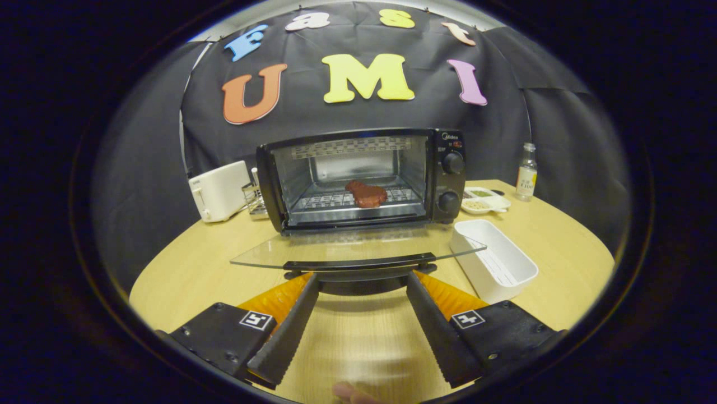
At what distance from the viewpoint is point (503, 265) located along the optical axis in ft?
0.61

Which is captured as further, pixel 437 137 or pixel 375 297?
pixel 437 137

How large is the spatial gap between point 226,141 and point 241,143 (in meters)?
0.09

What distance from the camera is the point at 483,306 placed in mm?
70

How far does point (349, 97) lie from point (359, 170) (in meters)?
0.35

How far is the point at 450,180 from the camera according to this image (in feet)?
0.88

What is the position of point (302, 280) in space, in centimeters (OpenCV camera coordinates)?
(-5.0, 7.0, 12.8)

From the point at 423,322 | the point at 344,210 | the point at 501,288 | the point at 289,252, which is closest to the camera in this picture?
the point at 423,322

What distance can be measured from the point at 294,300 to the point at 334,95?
696 mm

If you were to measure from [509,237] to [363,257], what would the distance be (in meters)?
0.28

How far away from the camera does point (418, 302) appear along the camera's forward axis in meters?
0.10

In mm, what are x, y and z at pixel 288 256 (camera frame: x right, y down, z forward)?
(-124, 97, 270)

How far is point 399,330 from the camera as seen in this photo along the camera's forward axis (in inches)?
5.43

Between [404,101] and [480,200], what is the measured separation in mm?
494

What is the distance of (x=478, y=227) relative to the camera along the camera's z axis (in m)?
0.24

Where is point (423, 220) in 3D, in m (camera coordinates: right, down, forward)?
(0.106, 0.032, 0.304)

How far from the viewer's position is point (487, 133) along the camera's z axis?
617mm

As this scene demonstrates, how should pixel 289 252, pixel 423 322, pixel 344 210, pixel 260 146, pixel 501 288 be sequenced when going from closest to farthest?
pixel 423 322, pixel 501 288, pixel 260 146, pixel 289 252, pixel 344 210

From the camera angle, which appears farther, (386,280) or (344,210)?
(344,210)

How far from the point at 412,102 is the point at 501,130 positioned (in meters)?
0.50

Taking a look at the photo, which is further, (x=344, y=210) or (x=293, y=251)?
(x=344, y=210)

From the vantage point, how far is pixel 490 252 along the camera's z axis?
0.714 feet

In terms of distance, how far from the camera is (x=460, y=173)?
26.1 centimetres
